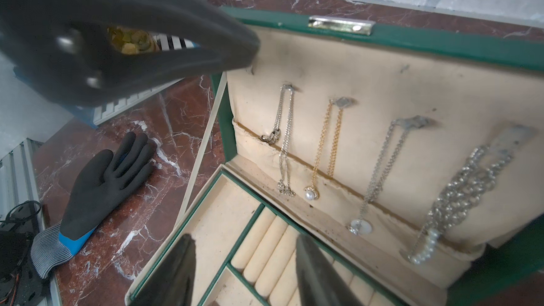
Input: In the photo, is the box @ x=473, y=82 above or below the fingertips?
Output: above
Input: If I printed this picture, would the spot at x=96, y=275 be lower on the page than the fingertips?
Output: yes
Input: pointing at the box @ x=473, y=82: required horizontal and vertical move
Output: right 107 millimetres, up 60 millimetres
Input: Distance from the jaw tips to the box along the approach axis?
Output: approx. 35 millimetres
